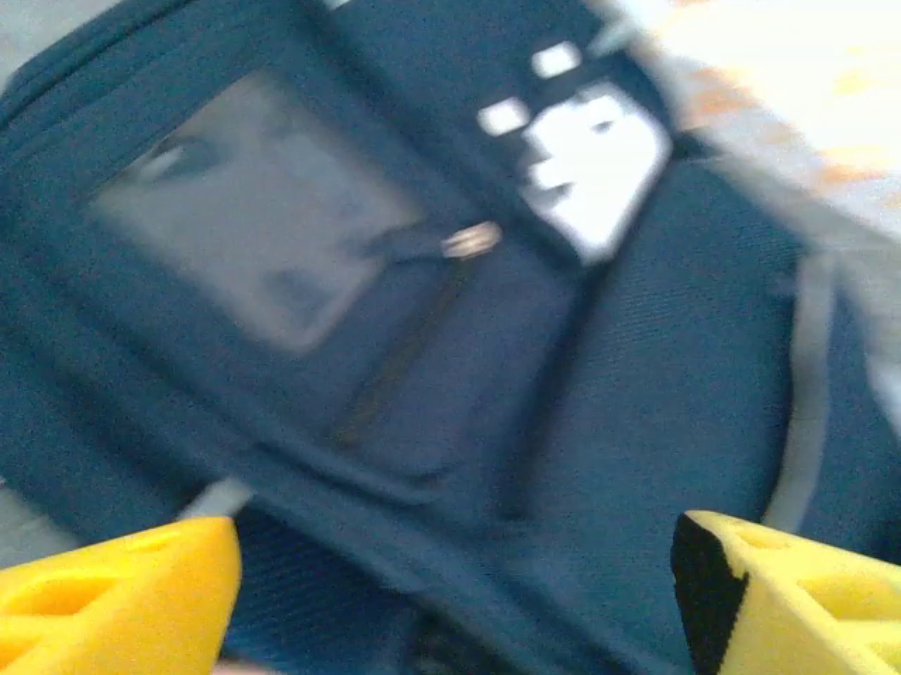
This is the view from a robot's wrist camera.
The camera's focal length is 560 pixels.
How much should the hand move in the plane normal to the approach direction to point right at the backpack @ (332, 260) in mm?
45 millimeters to the left, 7 millimeters up

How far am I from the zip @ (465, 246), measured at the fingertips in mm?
approximately 154 millimeters

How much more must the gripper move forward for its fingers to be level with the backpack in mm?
approximately 132 millimeters

